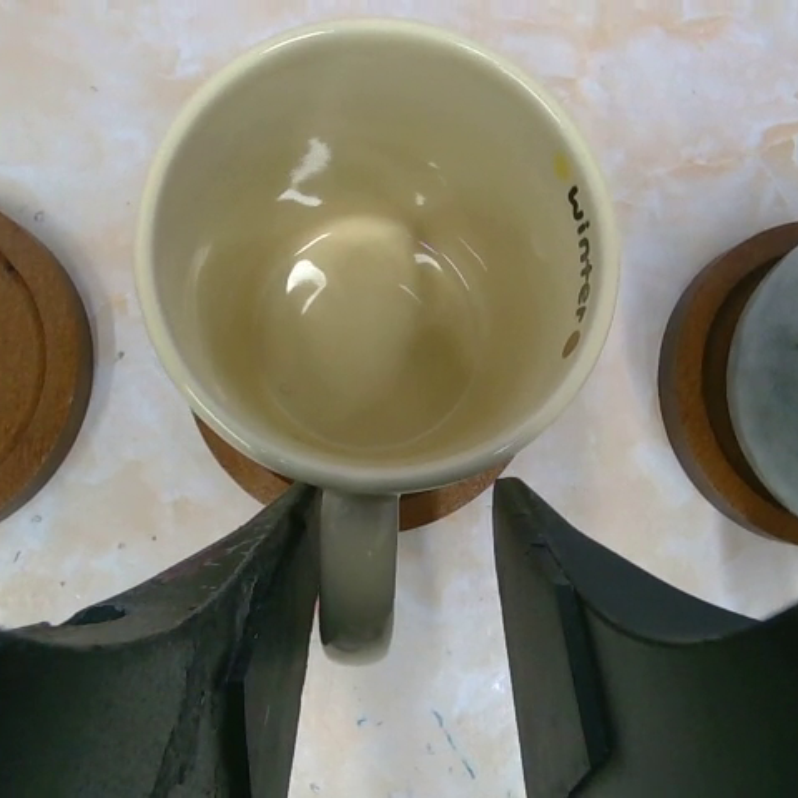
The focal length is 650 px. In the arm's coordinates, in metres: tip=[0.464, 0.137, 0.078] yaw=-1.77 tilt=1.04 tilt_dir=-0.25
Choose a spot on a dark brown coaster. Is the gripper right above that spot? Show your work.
Dark brown coaster: pixel (421, 507)
Going straight down, the gripper lands at: (410, 492)
Gap right in the picture ~ 0.007 m
Gap up in the picture ~ -0.004 m
Picture right, in the arm's axes = (cos(yaw), sin(yaw)) = (cos(-1.77), sin(-1.77)) = (-0.198, -0.980)
Picture up, in the arm's axes = (-sin(yaw), cos(yaw)) = (0.980, -0.198)
Move = gap right * picture right + gap up * picture up = 0.007 * (-0.198, -0.980) + (-0.004) * (0.980, -0.198) = (-0.005, -0.006) m
Target = tip + move = (0.464, 0.137) + (-0.005, -0.006) = (0.459, 0.131) m
Length of the move = sqrt((-0.005)**2 + (-0.006)**2) = 0.008 m
Lined up (within 0.02 m)? 0.008 < 0.02, so yes
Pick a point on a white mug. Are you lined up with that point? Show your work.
White mug: pixel (378, 245)
Going straight down, the gripper lands at: (410, 492)
Gap right in the picture ~ -0.008 m
Gap up in the picture ~ 0.059 m
Picture right, in the arm's axes = (cos(yaw), sin(yaw)) = (cos(-1.77), sin(-1.77)) = (-0.198, -0.980)
Picture up, in the arm's axes = (-sin(yaw), cos(yaw)) = (0.980, -0.198)
Move = gap right * picture right + gap up * picture up = -0.008 * (-0.198, -0.980) + 0.059 * (0.980, -0.198) = (0.059, -0.004) m
Target = tip + move = (0.464, 0.137) + (0.059, -0.004) = (0.523, 0.133) m
Length of the move = sqrt(0.059**2 + (-0.004)**2) = 0.059 m
Lined up (within 0.02 m)? 0.059 >= 0.02, so no
